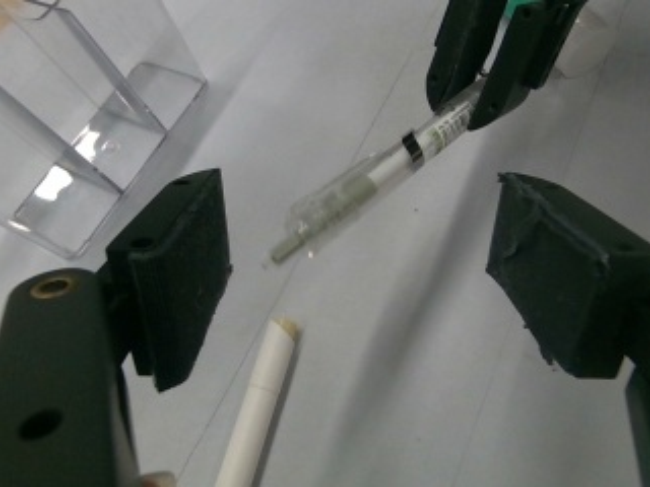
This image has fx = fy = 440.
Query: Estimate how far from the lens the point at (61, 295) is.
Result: The depth is 7 cm.
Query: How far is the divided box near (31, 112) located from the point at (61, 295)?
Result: 14 cm or so.
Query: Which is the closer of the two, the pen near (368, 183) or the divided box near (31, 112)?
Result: That would be the pen.
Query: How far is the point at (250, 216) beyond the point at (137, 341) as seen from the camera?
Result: That's about 13 cm.
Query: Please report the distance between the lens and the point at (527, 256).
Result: Estimated at 9 cm.
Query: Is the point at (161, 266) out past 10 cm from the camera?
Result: No.
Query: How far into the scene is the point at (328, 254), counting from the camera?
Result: 20 cm from the camera.
